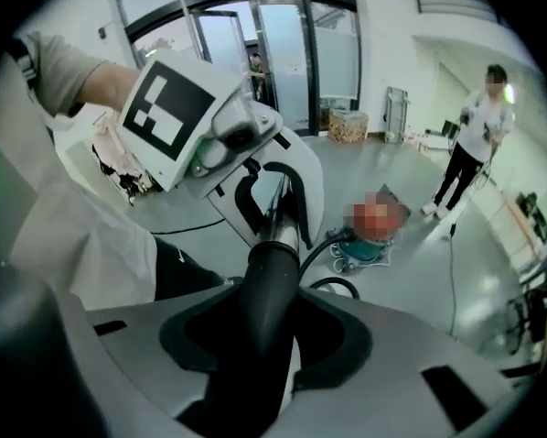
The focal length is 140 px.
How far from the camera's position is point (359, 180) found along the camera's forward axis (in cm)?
152.0

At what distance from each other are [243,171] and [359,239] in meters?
0.84

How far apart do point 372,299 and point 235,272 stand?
3.268ft

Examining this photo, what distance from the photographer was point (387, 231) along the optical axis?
0.63m

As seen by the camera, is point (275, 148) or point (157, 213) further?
point (157, 213)

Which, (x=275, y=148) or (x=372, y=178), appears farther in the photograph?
(x=372, y=178)

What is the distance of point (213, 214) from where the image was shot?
1402 millimetres

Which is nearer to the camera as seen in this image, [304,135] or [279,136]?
[279,136]

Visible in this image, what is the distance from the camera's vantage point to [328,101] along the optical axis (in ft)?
6.73

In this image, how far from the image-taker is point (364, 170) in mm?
1635

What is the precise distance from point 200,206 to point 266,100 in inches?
78.05

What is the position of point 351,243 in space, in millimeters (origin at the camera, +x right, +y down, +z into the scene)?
(497, 152, 814)

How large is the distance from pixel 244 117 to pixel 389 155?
9.573 feet

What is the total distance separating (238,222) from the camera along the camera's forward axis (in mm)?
129

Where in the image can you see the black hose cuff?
(268, 289)

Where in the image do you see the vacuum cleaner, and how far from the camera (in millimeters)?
[362, 249], 769 millimeters

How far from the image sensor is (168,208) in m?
1.60

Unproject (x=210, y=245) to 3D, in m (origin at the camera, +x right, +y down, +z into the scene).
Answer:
(-0.563, 0.235, 1.164)

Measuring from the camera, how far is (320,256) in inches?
39.47
